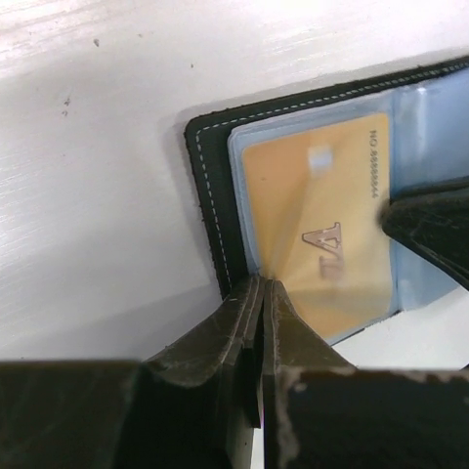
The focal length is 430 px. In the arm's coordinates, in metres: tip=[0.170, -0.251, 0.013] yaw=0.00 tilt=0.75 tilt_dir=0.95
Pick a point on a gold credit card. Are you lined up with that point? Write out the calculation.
Gold credit card: pixel (317, 176)
Going straight down, the gripper lands at: (258, 280)
Offset right in the picture: about 0.019 m
Offset up in the picture: about 0.037 m
Picture right, in the arm's axes = (cos(yaw), sin(yaw)) = (cos(0.00), sin(0.00)) = (1.000, 0.000)
Picture up, in the arm's axes = (-sin(yaw), cos(yaw)) = (0.000, 1.000)
Move = offset right * picture right + offset up * picture up = 0.019 * (1.000, 0.000) + 0.037 * (0.000, 1.000) = (0.019, 0.037) m
Goal = tip + move = (0.170, -0.251) + (0.019, 0.037) = (0.189, -0.214) m
Distance to move = sqrt(0.019^2 + 0.037^2) = 0.042 m
Lined up (within 0.02 m)? 0.042 >= 0.02, so no
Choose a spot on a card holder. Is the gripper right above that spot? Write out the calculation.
Card holder: pixel (401, 93)
Going straight down, the gripper lands at: (258, 280)
Offset right in the picture: about 0.055 m
Offset up in the picture: about 0.065 m
Picture right, in the arm's axes = (cos(yaw), sin(yaw)) = (cos(0.00), sin(0.00)) = (1.000, 0.000)
Picture up, in the arm's axes = (-sin(yaw), cos(yaw)) = (0.000, 1.000)
Move = offset right * picture right + offset up * picture up = 0.055 * (1.000, 0.000) + 0.065 * (0.000, 1.000) = (0.055, 0.065) m
Goal = tip + move = (0.170, -0.251) + (0.055, 0.065) = (0.225, -0.186) m
Distance to move = sqrt(0.055^2 + 0.065^2) = 0.085 m
Lined up (within 0.02 m)? 0.085 >= 0.02, so no
